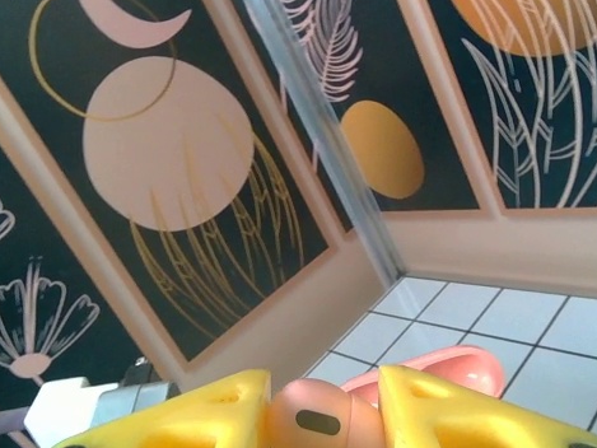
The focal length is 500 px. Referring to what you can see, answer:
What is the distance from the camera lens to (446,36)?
0.62 m

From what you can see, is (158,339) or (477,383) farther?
(158,339)

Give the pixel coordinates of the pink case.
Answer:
(449, 373)

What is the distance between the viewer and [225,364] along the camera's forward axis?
78.5cm

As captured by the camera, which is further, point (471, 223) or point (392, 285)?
point (392, 285)

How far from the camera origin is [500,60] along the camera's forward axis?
1.910 feet

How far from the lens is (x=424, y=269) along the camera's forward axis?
91.0 cm

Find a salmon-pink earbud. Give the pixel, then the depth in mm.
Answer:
(329, 423), 86 mm

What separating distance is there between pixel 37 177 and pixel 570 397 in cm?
67.2

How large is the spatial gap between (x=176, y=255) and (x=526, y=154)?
19.74 inches

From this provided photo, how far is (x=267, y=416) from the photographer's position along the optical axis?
0.278ft

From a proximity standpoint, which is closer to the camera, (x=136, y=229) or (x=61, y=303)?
(x=61, y=303)

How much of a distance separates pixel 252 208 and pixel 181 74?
9.08 inches

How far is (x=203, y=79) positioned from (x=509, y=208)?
0.49 meters

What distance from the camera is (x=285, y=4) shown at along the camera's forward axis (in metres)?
0.80

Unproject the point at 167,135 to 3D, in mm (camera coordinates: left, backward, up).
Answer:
(191, -736, 129)

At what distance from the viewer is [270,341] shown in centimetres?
82.7

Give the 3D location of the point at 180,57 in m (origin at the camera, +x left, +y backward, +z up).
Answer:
(0.175, -0.744, 0.247)

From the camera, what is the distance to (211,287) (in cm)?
77.4
